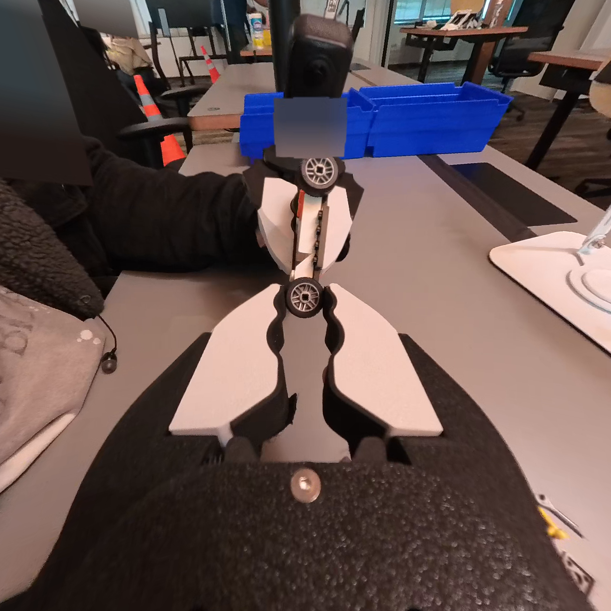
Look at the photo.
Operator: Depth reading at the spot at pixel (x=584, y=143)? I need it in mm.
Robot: 2597 millimetres
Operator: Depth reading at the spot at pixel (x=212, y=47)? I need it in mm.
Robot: 4304 millimetres
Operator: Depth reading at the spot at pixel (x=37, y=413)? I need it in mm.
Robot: 198 millimetres
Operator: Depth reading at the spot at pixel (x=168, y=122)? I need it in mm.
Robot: 749 millimetres
